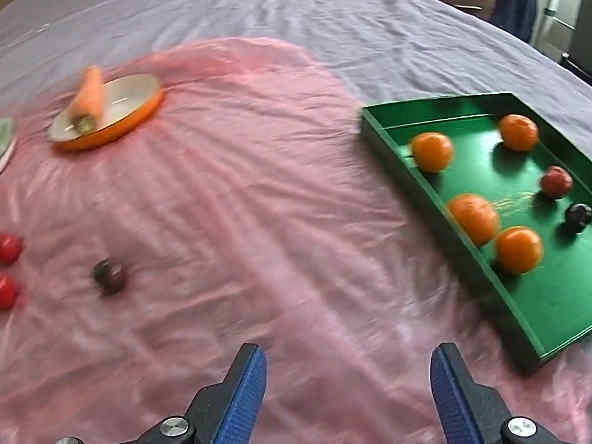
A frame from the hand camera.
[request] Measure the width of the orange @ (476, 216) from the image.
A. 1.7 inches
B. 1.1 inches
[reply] A. 1.7 inches
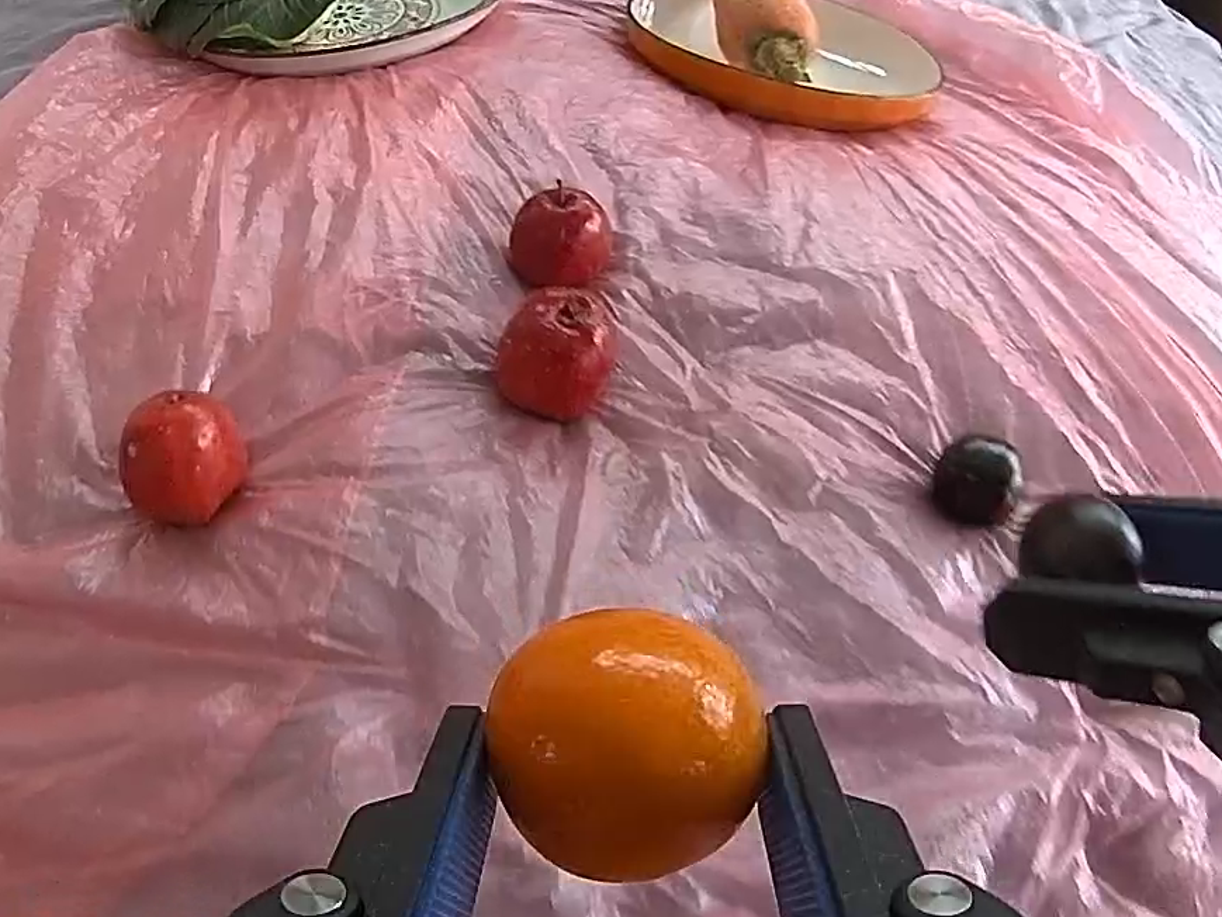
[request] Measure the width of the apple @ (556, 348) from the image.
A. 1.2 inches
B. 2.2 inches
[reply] A. 1.2 inches
